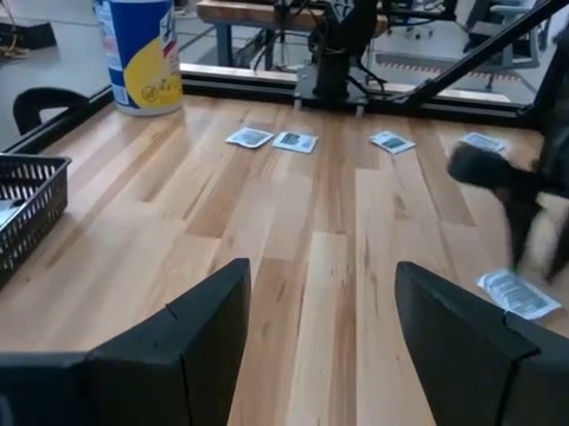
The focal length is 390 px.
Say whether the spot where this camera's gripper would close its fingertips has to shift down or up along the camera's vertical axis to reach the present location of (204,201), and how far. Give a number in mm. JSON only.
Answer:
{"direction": "up", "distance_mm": 33}

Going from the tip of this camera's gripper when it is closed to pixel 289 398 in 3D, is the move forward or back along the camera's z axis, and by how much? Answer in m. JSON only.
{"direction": "forward", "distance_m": 0.144}

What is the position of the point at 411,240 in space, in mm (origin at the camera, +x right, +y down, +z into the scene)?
(131, 29, 392)

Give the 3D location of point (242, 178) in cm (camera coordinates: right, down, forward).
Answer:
(-5.2, -4.3, 47.7)

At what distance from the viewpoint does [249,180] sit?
47.5 centimetres

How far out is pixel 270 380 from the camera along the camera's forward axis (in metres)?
0.26

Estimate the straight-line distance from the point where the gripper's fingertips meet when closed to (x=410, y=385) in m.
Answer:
0.20

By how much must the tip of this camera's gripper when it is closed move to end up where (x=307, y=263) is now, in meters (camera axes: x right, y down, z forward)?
(0.009, 0.027, 0.251)

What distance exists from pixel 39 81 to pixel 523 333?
3.74 m

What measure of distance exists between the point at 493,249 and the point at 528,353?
1.220ft

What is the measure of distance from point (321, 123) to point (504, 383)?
0.59 meters

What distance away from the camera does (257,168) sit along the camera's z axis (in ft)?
1.64

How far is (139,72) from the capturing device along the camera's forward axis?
57.3 centimetres

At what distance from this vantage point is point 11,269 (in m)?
0.33

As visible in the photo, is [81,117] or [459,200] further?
[81,117]

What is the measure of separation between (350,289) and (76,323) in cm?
22.1

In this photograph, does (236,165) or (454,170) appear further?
(236,165)

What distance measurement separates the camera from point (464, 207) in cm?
44.5

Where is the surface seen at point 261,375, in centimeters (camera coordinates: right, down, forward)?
(-1.6, 11.3, 26.6)

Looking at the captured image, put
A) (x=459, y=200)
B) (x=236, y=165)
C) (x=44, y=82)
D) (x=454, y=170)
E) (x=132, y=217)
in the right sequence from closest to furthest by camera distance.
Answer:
(x=454, y=170), (x=132, y=217), (x=459, y=200), (x=236, y=165), (x=44, y=82)

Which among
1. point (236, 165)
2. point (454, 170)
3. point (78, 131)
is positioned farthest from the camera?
point (78, 131)

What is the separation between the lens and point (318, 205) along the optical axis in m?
0.44

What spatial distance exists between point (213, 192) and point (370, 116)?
0.34m

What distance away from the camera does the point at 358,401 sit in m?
0.25

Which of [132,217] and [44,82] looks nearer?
[132,217]

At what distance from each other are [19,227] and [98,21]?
362 mm

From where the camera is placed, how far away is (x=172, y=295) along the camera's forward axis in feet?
1.05
